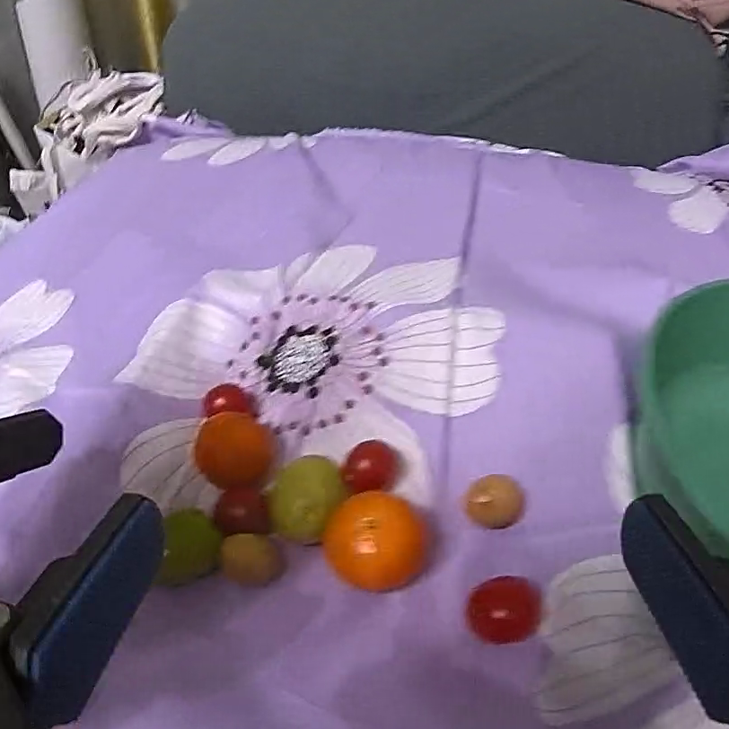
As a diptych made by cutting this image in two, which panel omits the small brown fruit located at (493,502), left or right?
left

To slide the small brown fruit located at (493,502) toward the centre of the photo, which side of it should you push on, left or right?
right

